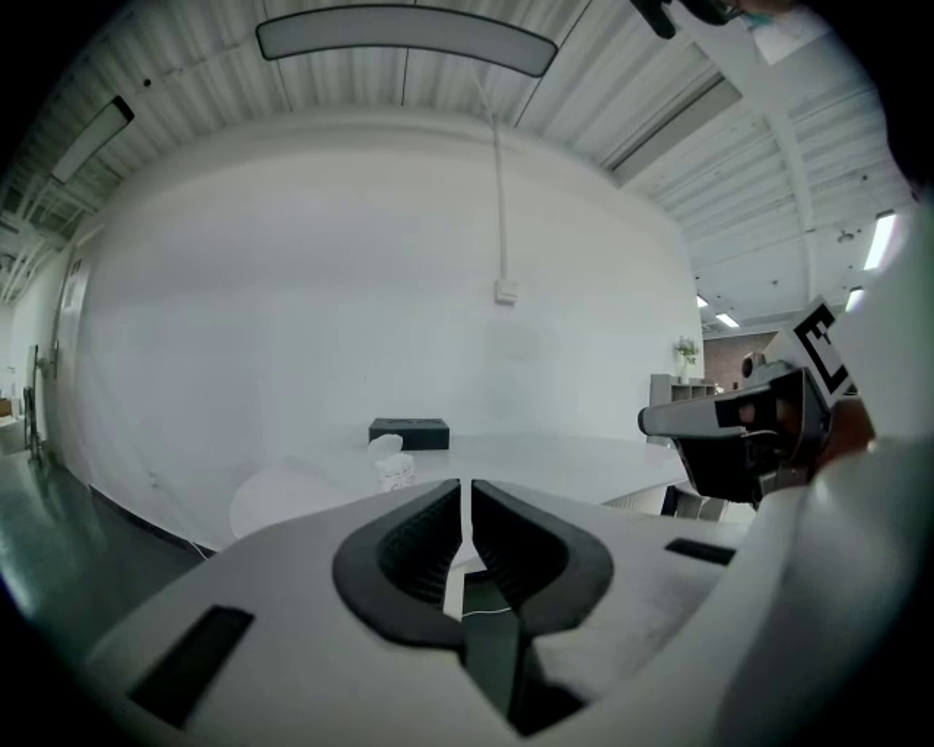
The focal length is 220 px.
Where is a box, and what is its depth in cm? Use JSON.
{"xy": [409, 432], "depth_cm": 62.3}
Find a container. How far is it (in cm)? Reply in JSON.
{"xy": [394, 469], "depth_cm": 34.3}
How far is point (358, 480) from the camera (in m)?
0.416
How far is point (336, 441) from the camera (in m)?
0.695
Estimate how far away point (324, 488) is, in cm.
36.4
